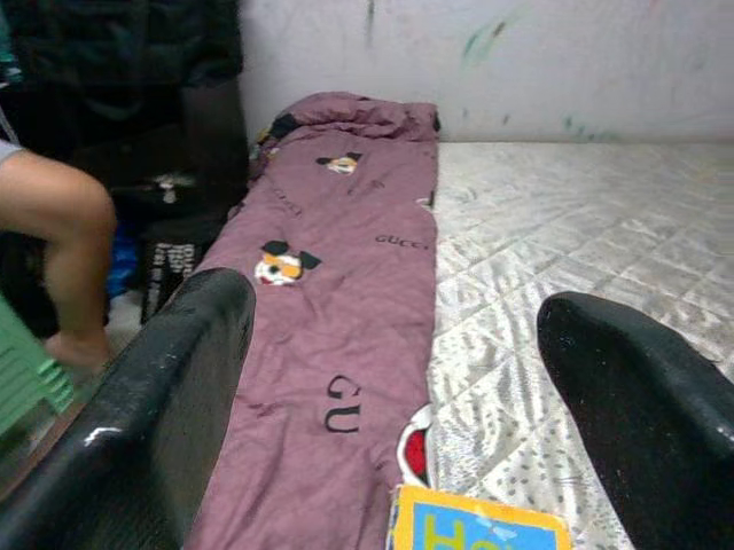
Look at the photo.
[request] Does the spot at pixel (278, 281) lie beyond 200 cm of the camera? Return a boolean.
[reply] False
